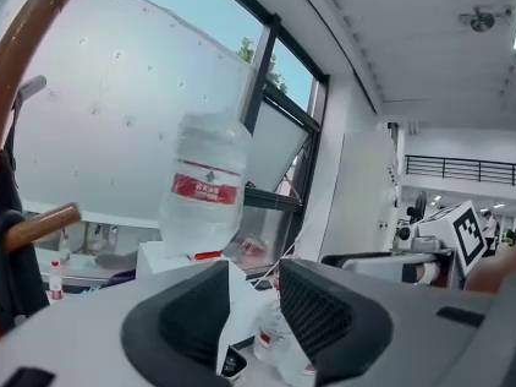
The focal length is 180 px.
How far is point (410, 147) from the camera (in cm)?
436.8
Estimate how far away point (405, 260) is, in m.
0.132
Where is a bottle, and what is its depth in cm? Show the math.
Position in the image: (199, 214)
Edge pixels: (170, 181), (242, 191)
Size in the image = sqrt((242 - 170)^2 + (191 - 181)^2) = 73 px
Real size: about 21.7 cm
Depth = focal length * real size / size in the image = 180 * 21.7 / 73 = 53.5 cm
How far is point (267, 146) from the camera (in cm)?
155.1
